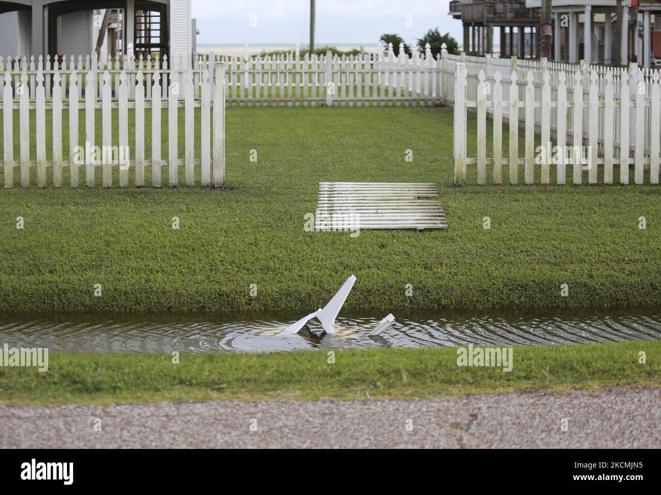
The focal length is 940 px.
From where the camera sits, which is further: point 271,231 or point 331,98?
point 331,98

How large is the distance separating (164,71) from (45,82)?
47.6 feet

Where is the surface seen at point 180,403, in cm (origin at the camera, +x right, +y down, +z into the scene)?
(-80, 84, 505)

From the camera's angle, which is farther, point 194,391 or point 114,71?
point 114,71

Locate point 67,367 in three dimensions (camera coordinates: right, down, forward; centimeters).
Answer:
(-159, 73, 571)

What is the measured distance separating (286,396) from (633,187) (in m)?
7.74

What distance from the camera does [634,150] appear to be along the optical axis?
41.9 ft

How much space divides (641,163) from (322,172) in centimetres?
413

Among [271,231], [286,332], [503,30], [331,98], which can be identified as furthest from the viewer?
[503,30]

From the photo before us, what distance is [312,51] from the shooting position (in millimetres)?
52501

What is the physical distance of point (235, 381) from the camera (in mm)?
5477

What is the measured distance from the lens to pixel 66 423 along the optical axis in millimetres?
4760

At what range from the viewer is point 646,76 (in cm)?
1370

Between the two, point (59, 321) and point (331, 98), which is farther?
point (331, 98)

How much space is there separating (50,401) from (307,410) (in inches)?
55.2

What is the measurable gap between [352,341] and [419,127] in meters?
12.8

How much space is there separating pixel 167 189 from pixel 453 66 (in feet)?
47.8

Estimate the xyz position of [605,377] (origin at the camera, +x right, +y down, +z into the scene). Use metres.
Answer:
(1.63, 0.77, 5.58)

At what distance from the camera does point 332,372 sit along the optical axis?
5.65 metres

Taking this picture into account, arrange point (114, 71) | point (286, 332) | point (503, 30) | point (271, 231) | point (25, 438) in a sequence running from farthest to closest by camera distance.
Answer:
point (503, 30), point (114, 71), point (271, 231), point (286, 332), point (25, 438)

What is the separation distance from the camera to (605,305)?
8028 millimetres

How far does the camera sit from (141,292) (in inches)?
312

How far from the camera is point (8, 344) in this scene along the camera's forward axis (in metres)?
6.89
